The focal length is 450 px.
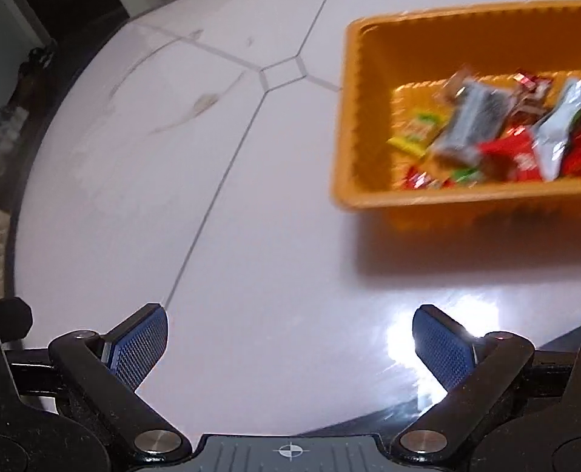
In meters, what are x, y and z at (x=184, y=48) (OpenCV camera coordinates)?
(-0.150, -0.263, 0.588)

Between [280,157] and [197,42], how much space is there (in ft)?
0.963

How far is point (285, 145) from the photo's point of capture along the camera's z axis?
41.4 centimetres

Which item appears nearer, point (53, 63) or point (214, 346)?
point (214, 346)

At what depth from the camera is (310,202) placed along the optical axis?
0.368 m

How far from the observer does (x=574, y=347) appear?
0.788ft

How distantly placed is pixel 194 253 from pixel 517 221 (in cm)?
25.8

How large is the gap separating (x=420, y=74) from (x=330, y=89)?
94 mm

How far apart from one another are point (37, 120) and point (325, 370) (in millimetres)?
2520

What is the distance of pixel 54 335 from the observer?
1.229ft

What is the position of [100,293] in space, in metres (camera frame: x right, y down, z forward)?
(-0.171, 0.054, 0.385)

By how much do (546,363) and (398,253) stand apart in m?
0.239

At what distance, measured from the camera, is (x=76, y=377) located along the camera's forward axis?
75mm

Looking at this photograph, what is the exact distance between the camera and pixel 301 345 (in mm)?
304

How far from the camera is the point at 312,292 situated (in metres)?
0.324

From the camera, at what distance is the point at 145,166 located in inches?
18.26

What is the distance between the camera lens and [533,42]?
13.47 inches

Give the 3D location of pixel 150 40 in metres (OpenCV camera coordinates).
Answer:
(-0.223, -0.307, 0.647)

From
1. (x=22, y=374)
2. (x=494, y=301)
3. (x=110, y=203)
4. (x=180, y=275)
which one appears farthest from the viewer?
(x=110, y=203)

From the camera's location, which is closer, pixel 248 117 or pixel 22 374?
pixel 22 374

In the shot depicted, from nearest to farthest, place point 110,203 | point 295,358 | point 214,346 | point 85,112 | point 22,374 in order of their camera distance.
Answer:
point 22,374, point 295,358, point 214,346, point 110,203, point 85,112

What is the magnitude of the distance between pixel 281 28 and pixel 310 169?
25.8 centimetres

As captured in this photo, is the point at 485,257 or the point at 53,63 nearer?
the point at 485,257
